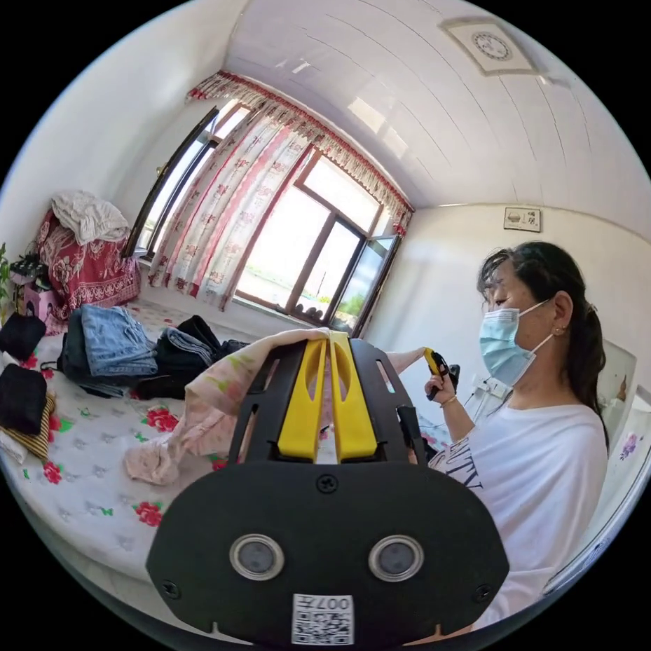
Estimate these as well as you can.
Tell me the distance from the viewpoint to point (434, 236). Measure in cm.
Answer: about 229 centimeters
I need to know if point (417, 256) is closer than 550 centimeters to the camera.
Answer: yes
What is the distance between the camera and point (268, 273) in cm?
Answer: about 233 centimeters
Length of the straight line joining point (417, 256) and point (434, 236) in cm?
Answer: about 37 centimeters
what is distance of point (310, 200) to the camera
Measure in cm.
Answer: about 226 centimeters
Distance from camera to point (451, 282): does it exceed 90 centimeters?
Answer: yes
